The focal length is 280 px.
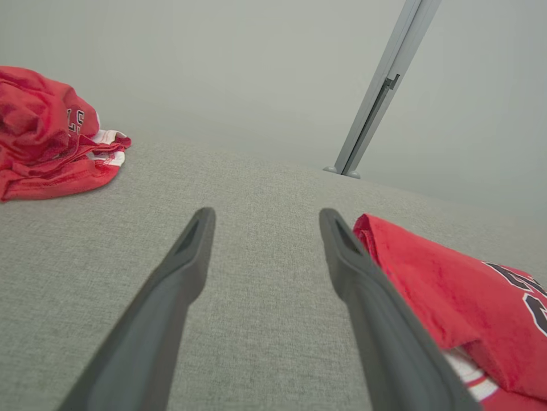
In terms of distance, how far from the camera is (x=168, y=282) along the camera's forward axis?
0.241 ft

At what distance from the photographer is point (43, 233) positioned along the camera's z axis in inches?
8.75

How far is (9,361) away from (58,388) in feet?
0.112

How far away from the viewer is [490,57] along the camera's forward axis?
58.5 cm

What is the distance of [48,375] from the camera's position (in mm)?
153

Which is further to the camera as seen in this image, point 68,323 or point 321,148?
point 321,148

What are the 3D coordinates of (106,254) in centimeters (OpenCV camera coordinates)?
(-13.3, 3.9, 22.0)

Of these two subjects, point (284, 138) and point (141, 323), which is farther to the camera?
point (284, 138)

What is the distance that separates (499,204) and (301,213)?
810mm

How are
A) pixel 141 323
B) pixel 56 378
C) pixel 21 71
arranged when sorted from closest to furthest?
pixel 141 323, pixel 56 378, pixel 21 71

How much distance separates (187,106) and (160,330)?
0.698m

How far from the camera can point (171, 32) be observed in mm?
583

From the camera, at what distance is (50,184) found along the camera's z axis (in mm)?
244

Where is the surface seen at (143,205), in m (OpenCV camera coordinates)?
(-0.128, 0.000, 0.273)

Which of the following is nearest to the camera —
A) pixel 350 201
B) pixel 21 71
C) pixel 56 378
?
pixel 56 378

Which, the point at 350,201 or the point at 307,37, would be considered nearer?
the point at 350,201

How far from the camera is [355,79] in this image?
624 millimetres

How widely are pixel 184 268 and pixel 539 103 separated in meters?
0.912

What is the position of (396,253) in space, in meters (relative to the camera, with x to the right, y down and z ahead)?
(0.110, 0.043, 0.248)

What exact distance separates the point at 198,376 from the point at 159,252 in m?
0.103

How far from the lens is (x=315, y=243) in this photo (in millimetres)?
287

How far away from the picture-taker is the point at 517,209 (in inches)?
32.16

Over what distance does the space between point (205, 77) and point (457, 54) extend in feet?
1.866
